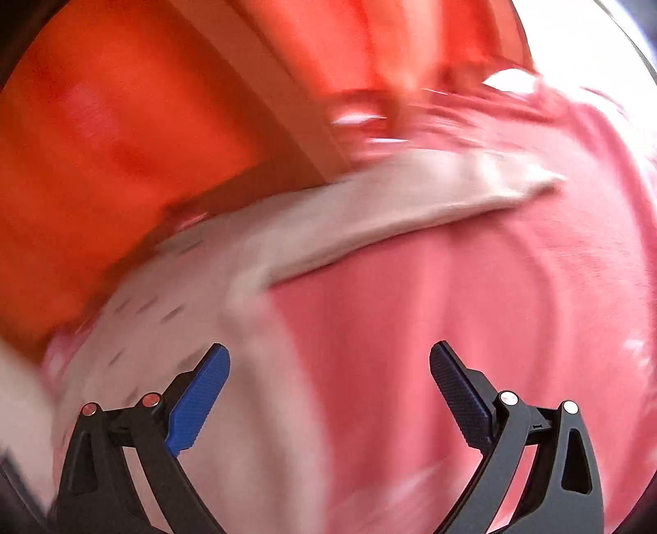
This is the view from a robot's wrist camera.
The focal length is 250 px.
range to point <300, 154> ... 33 cm
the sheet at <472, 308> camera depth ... 17 cm
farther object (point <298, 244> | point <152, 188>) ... point <152, 188>
